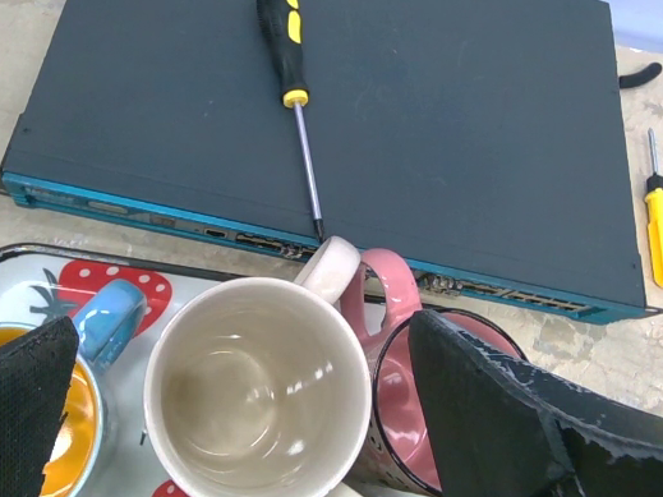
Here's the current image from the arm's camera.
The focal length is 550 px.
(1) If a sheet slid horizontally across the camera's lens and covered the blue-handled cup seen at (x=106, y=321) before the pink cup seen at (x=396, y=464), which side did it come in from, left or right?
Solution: left
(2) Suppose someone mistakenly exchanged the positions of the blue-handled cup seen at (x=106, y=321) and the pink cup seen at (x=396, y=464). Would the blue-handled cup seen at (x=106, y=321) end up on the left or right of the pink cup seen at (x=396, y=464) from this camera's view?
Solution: right
